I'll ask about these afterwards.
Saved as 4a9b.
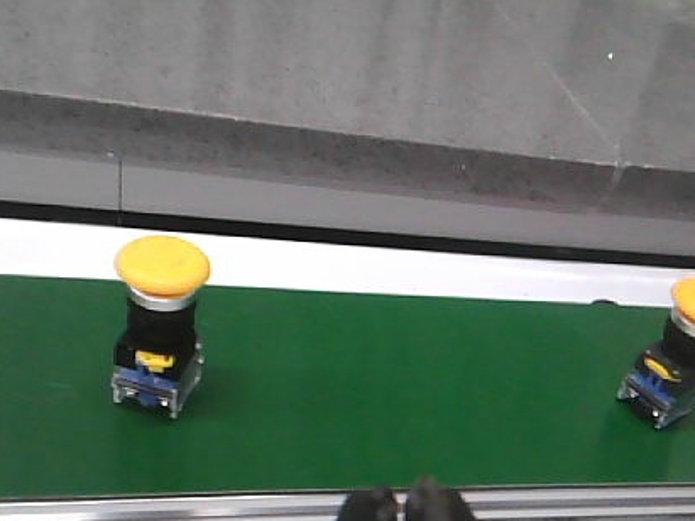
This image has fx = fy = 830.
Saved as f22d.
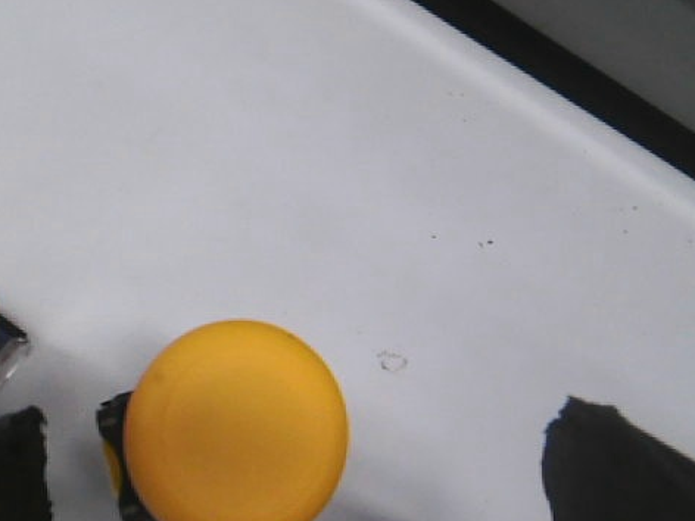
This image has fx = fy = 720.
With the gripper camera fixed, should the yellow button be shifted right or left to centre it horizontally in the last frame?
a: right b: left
a: right
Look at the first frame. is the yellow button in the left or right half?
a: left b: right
a: left
